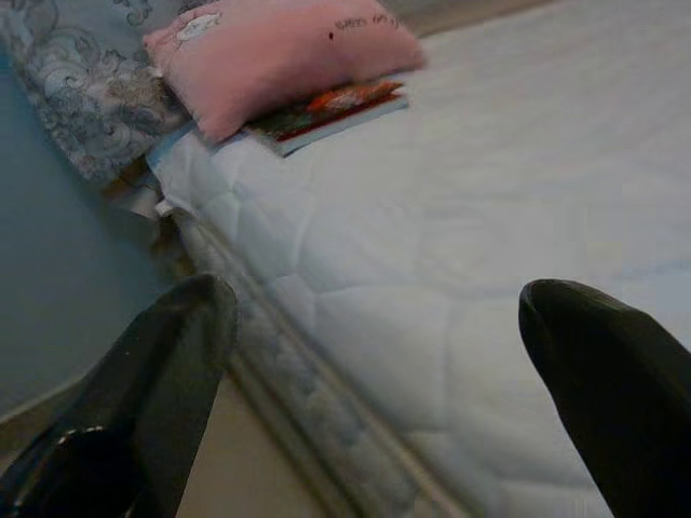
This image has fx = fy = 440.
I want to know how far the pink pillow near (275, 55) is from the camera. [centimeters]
62.0 centimeters
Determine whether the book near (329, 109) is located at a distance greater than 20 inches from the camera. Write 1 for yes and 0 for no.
1
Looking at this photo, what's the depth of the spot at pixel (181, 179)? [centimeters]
63.1 centimeters
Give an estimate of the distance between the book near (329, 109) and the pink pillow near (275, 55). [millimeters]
114 millimeters
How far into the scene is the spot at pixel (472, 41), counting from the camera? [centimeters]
88.5 centimeters
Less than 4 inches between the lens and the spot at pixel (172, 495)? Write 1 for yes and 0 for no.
1
